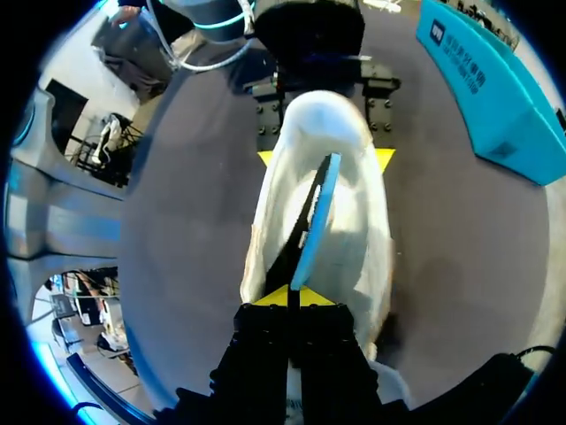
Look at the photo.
What's the z-distance of the point at (x=182, y=195) from the camera (cm)? Round it. Number only. 24
Estimate how far from the lens the point at (x=185, y=218) is. I need it in cm. Round it. Number only. 23
Give me the range from the camera to the point at (x=189, y=98). I need it in cm. Round it. Number only. 28
Tell me the distance from the viewpoint to the point at (x=436, y=225). I need it in cm. Round it. Number only. 17
